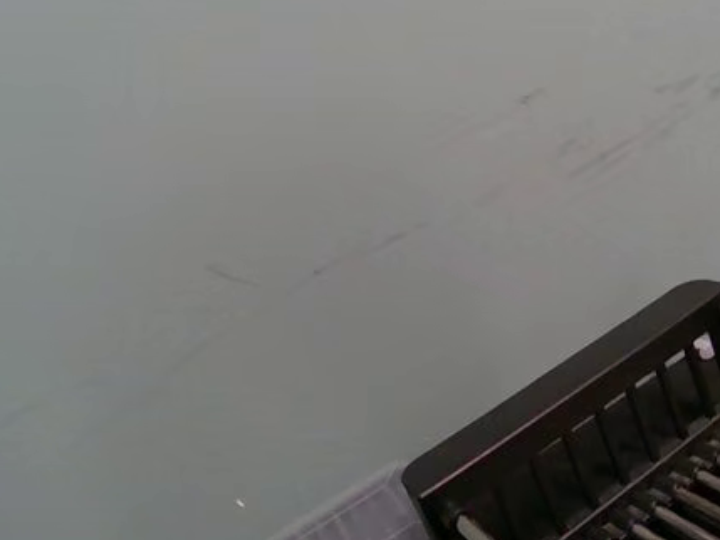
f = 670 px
Please tell me whether the point at column 160, row 230 or the point at column 596, row 192 is farther from the camera.
1) the point at column 596, row 192
2) the point at column 160, row 230
1) the point at column 596, row 192
Camera distance of the point at column 502, row 111?
1) 17.9 in
2) 9.3 in
1) 17.9 in
Find the depth of the point at column 272, row 405.
1) 18.6 in
2) 3.2 in
3) 10.4 in
4) 5.8 in
1) 18.6 in
For this image, determine the depth of the point at column 440, row 254.
1) 18.6 in
2) 31.4 in
3) 52.8 in
4) 89.0 in
1) 18.6 in
